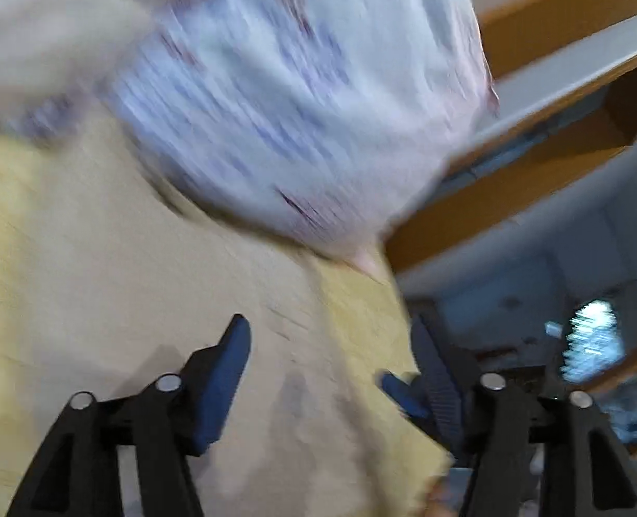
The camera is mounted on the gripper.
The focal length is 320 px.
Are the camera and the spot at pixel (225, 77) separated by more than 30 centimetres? No
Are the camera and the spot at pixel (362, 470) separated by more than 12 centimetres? Yes
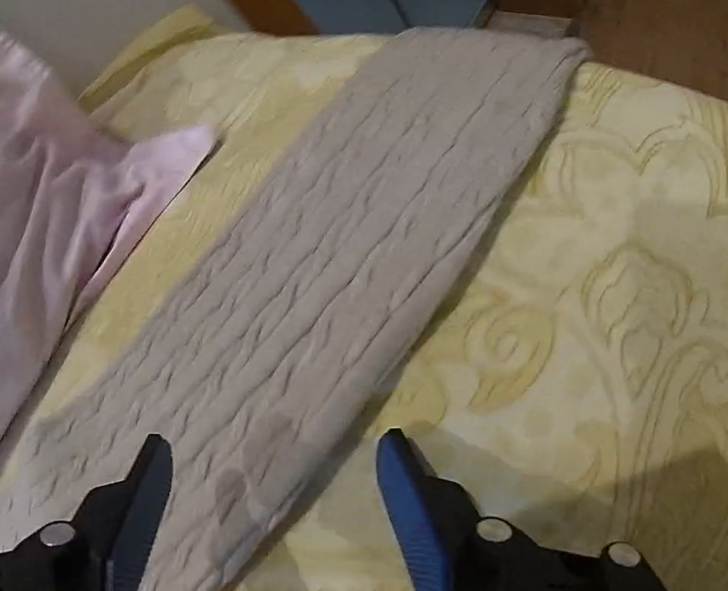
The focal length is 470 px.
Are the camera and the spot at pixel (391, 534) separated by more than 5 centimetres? Yes
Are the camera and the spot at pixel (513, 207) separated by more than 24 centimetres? No
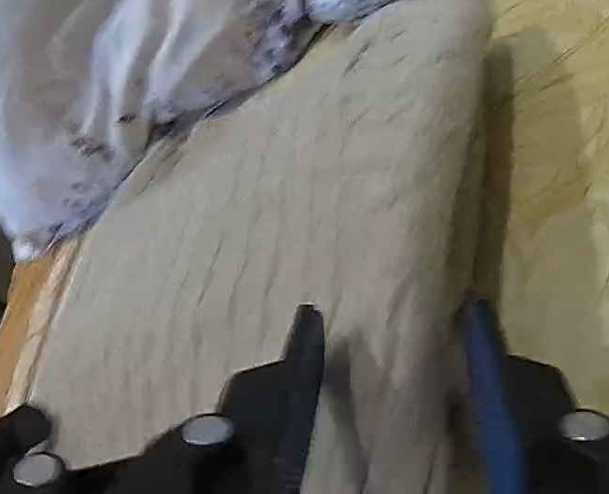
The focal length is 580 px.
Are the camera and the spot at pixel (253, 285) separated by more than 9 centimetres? Yes
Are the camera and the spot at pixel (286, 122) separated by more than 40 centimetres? No
